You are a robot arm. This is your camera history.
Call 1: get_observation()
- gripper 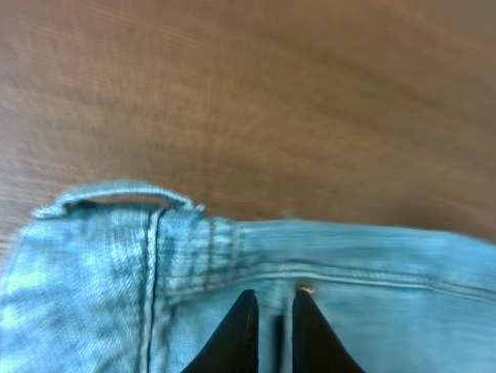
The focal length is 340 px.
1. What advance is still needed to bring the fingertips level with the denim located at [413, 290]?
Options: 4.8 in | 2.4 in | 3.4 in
3.4 in
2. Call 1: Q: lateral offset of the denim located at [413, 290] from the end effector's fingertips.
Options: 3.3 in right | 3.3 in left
3.3 in right
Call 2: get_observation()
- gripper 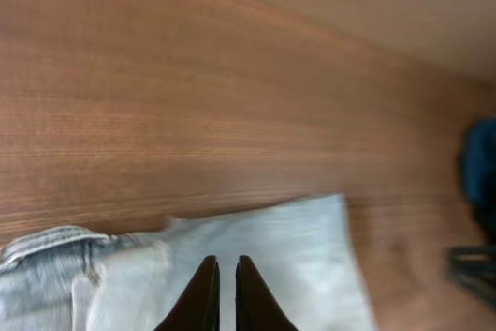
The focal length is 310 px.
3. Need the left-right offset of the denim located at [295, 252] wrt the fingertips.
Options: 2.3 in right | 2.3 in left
2.3 in right
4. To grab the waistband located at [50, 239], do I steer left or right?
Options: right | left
left
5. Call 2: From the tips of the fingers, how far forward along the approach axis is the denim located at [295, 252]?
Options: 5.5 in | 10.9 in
5.5 in
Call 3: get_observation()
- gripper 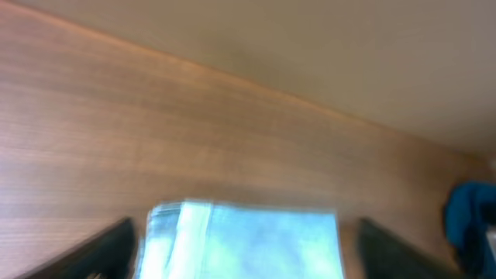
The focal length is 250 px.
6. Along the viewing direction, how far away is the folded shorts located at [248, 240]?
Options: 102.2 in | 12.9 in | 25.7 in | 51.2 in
12.9 in
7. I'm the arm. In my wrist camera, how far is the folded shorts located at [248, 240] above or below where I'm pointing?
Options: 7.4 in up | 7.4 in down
7.4 in down
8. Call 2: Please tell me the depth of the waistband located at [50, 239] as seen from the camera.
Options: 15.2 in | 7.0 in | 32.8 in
7.0 in
